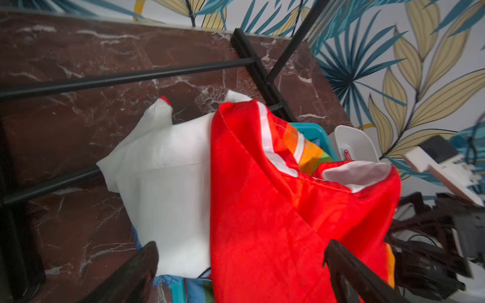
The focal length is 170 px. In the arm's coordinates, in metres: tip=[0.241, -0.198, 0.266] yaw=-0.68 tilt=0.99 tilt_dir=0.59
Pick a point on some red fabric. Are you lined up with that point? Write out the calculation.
Red fabric: at (278, 216)
Where the gripper would land if it went straight down: (202, 243)
Offset right in the picture ~ 0.072 m
Offset up in the picture ~ 0.025 m
Picture right, in the arm's axes = (cos(yaw), sin(yaw)) = (cos(-0.68), sin(-0.68)) = (0.778, -0.629)
Picture up, in the arm's axes = (-sin(yaw), cos(yaw)) = (0.629, 0.778)
Move = offset right * picture right + offset up * picture up = 0.072 * (0.778, -0.629) + 0.025 * (0.629, 0.778) = (0.072, -0.026) m
New position = tip + move = (0.241, -0.198) + (0.072, -0.026) = (0.313, -0.224) m
Distance to move = sqrt(0.072**2 + (-0.026)**2) = 0.077 m
Lined up (within 0.02 m)? 0.077 >= 0.02, so no
